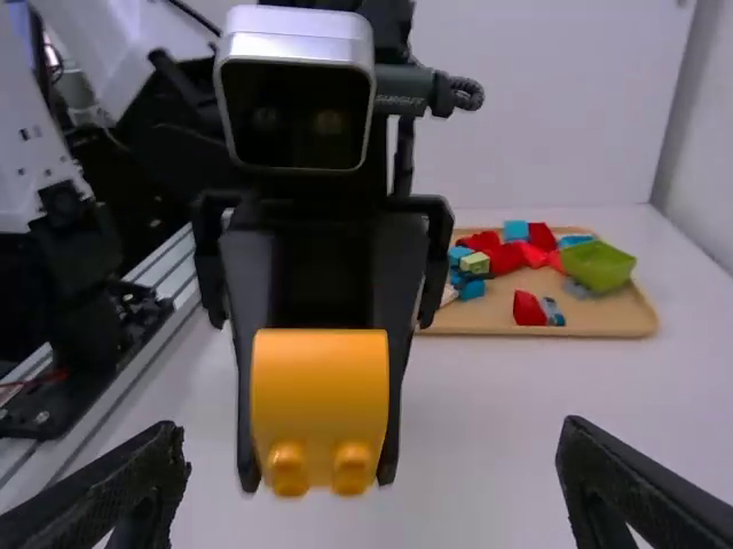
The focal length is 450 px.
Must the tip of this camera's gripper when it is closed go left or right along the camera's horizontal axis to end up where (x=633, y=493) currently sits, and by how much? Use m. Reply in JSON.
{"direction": "right", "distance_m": 0.040}

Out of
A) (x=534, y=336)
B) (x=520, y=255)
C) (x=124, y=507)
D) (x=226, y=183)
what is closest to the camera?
(x=124, y=507)

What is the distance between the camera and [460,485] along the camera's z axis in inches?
13.55

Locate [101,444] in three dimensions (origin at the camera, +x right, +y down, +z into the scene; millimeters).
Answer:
(-241, 149, 402)

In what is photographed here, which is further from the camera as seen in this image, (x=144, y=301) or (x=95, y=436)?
(x=144, y=301)

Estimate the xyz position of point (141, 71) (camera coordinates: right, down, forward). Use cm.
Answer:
(-12.0, -11.1, 23.6)

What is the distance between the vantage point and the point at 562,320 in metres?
0.494

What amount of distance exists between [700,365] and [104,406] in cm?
56.9

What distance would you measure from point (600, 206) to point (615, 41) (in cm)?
26.4

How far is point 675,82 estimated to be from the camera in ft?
2.256

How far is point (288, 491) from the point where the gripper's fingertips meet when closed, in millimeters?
32

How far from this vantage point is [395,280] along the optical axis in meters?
0.151

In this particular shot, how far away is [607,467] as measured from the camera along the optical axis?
0.244 feet

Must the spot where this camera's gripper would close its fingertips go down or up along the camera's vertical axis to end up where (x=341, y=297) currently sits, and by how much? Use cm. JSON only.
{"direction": "up", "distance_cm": 2.8}

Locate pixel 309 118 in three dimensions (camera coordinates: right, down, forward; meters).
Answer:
(-0.017, -0.048, 0.133)

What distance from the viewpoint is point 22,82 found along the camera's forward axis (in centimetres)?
31.8

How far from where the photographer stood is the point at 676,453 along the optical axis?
0.354 metres

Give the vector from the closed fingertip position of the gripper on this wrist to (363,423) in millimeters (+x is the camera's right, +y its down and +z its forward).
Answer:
(-2, 0, 12)

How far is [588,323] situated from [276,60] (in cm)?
48.3

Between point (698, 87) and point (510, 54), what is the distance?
28.3 centimetres

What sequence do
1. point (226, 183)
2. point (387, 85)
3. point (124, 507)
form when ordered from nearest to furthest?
point (124, 507), point (387, 85), point (226, 183)

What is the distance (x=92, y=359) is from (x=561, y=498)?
0.421m

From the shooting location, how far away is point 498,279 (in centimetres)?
59.6

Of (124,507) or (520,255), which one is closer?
(124,507)

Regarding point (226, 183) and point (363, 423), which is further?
point (226, 183)

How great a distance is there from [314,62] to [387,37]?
32 millimetres

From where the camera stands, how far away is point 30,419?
1.227ft
